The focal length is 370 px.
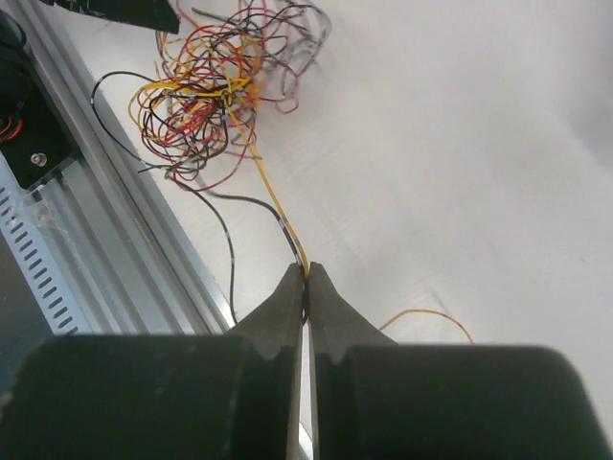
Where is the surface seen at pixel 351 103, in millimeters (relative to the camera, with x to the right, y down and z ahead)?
(36, -114, 331)

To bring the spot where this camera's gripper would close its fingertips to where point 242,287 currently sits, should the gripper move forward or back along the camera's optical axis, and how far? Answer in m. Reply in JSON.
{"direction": "forward", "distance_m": 0.186}

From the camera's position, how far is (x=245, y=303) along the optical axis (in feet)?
1.095

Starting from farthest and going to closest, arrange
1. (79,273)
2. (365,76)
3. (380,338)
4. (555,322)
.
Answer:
(79,273), (365,76), (555,322), (380,338)

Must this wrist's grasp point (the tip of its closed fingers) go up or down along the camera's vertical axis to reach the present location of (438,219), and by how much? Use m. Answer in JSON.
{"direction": "up", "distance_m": 0.028}

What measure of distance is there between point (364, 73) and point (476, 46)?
0.096 meters

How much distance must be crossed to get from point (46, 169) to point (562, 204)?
470mm

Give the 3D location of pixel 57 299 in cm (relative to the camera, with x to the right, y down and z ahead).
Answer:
(-24.9, 6.6, 36.1)

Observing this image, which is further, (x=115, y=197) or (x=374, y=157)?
(x=115, y=197)

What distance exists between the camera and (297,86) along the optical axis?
339 mm

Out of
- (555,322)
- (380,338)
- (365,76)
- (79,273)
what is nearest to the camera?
(380,338)

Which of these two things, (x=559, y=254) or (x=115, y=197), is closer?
(x=559, y=254)

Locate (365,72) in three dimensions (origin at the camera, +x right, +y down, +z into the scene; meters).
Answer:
(0.048, -0.142, 0.331)

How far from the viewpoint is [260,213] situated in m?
0.337

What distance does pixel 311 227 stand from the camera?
1.082ft

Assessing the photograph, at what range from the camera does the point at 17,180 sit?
369mm

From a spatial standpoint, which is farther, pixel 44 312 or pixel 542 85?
pixel 44 312

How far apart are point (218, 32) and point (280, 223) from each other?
0.191m

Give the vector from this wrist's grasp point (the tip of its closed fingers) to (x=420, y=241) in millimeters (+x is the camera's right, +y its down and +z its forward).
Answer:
(94, -11, 166)

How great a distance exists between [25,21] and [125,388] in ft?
1.674

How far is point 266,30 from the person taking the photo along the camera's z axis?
13.63 inches

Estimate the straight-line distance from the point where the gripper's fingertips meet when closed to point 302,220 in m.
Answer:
0.184

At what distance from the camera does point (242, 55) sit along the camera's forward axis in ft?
1.111

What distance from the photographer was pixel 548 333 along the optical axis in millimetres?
293

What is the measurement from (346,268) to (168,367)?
0.967 feet

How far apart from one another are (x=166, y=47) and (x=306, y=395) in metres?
0.350

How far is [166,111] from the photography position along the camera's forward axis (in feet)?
1.147
